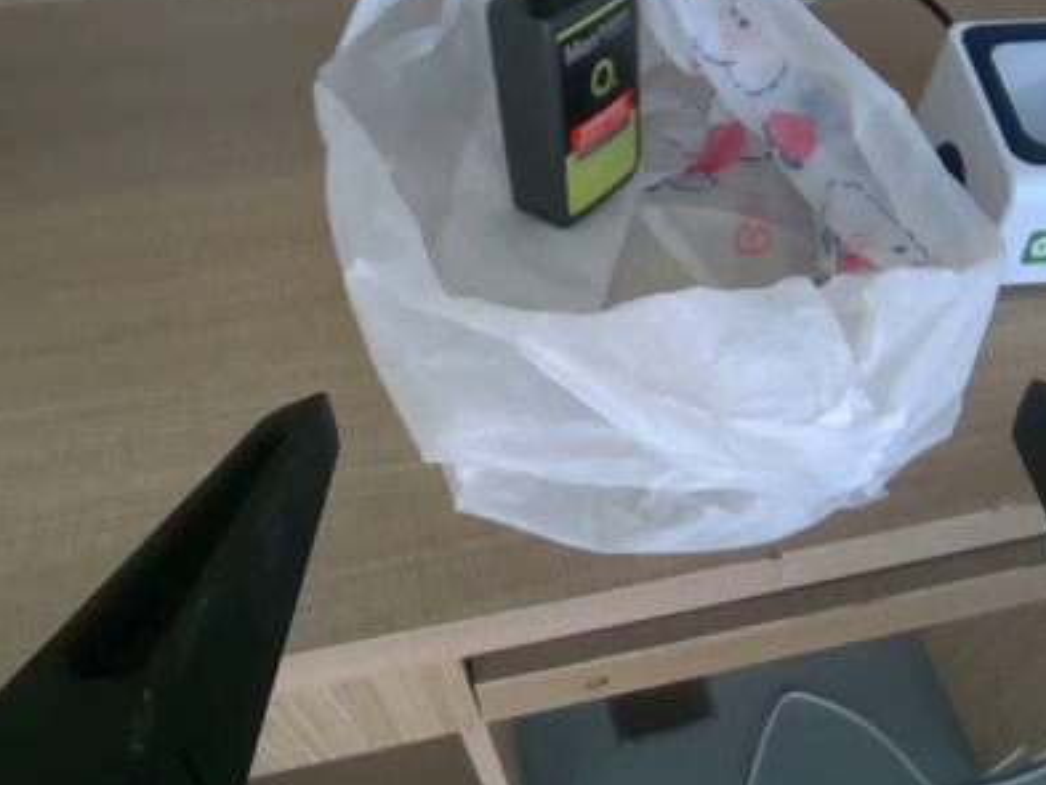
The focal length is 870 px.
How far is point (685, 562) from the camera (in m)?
0.30
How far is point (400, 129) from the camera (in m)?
0.39
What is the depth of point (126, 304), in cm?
37.6
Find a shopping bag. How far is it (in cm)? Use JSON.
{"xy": [656, 360], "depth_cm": 22.8}
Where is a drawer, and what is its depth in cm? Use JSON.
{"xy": [805, 629], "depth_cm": 41.4}
